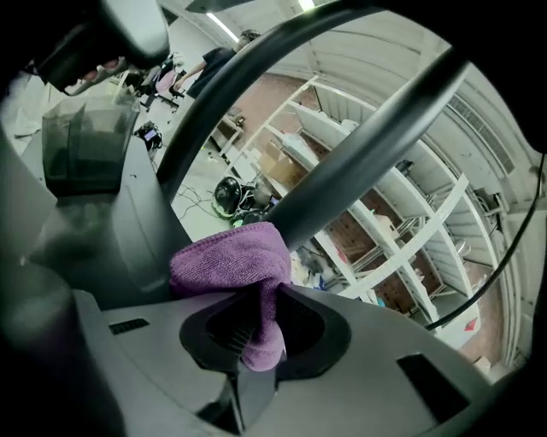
the cloth at column 231, row 261 vs point column 305, row 150 nearer ... cloth at column 231, row 261
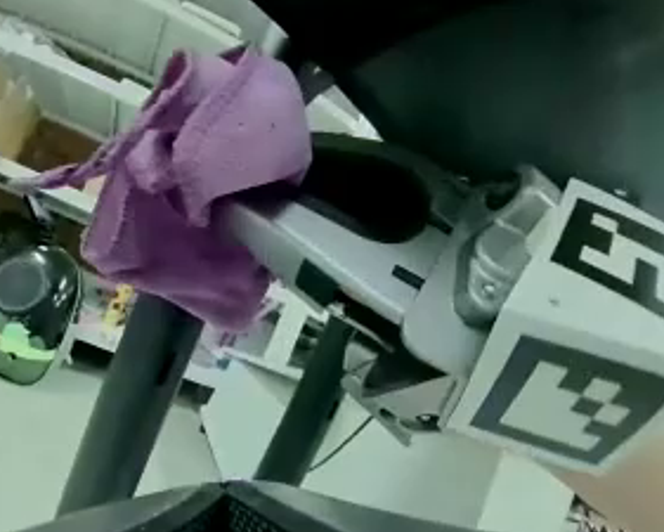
point column 133, row 365 vs point column 8, row 244 nearer ... point column 133, row 365
